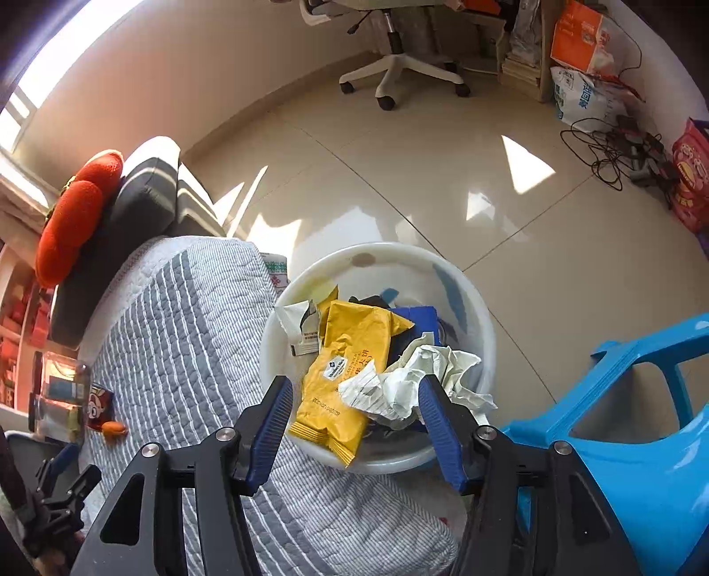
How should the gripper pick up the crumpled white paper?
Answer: Close gently around the bulk of the paper and lift it straight up, so that it doesn't tear or drag other things along.
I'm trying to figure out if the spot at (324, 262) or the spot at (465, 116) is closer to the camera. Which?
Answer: spot at (324, 262)
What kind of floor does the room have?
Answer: The room has a shiny beige tiled floor.
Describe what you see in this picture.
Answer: A two-fingered gripper with blue pads is held over a round white container holding a yellow packet, crumpled paper and other items, with a quilted cover, a blue plastic chair and a wheeled chair base around it.
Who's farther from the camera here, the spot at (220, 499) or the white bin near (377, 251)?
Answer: white bin near (377, 251)
